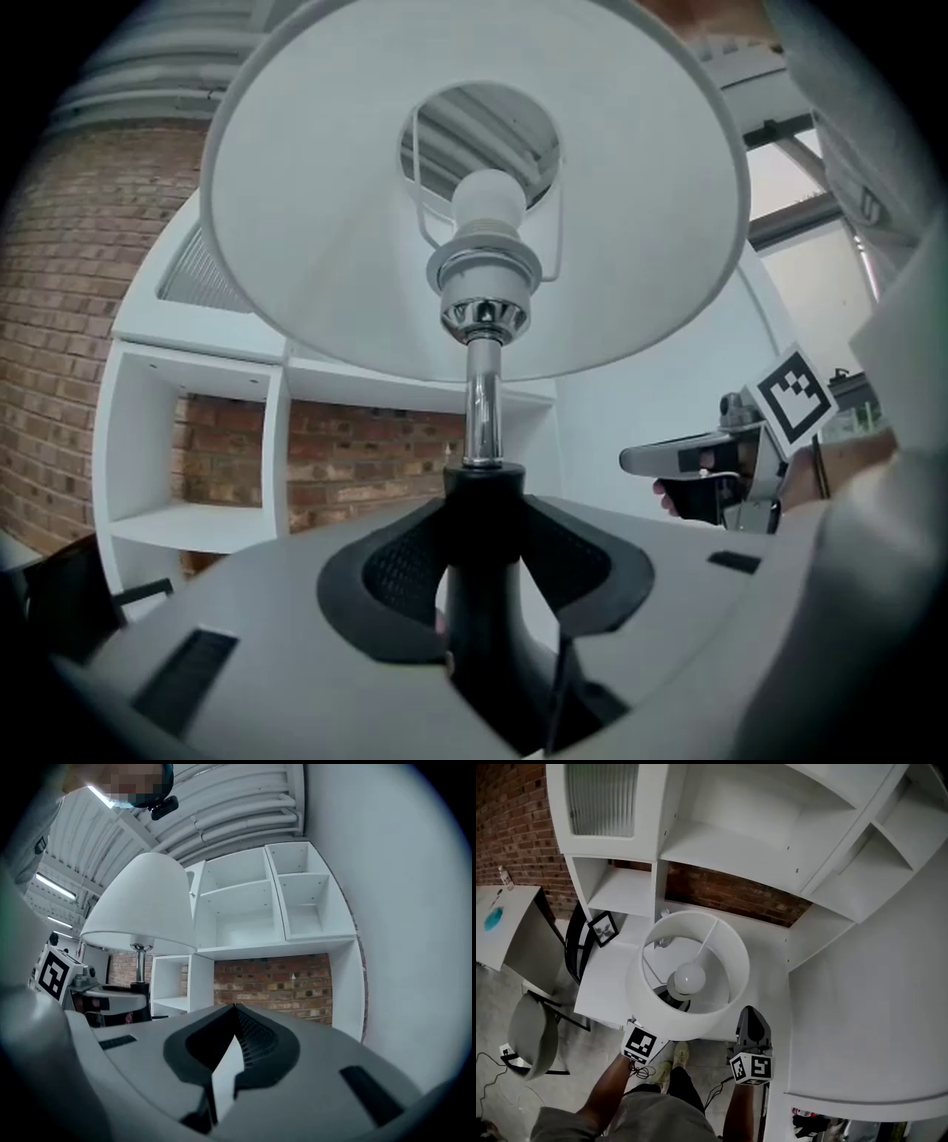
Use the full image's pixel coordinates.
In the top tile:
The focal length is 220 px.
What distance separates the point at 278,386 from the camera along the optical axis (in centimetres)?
25.2

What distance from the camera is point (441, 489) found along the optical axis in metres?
0.697

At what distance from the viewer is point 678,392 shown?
2.107 feet

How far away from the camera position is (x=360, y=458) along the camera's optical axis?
56.2 centimetres

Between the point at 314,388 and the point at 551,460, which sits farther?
the point at 551,460

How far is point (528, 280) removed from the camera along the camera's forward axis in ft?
0.353

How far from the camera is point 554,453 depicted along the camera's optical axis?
26.23 inches

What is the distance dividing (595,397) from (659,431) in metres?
0.286

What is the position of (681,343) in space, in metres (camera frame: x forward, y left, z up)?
(0.640, -0.752, 0.143)

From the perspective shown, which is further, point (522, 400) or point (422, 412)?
point (422, 412)

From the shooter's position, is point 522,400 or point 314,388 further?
point 522,400

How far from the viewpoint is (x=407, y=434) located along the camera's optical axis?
0.669 metres

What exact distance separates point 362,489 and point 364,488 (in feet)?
0.038

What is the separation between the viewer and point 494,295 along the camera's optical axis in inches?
3.93

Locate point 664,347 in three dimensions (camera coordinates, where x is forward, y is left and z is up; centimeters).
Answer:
(69.1, -70.9, 13.1)

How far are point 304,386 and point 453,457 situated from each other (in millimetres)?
533

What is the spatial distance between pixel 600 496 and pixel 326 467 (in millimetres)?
991
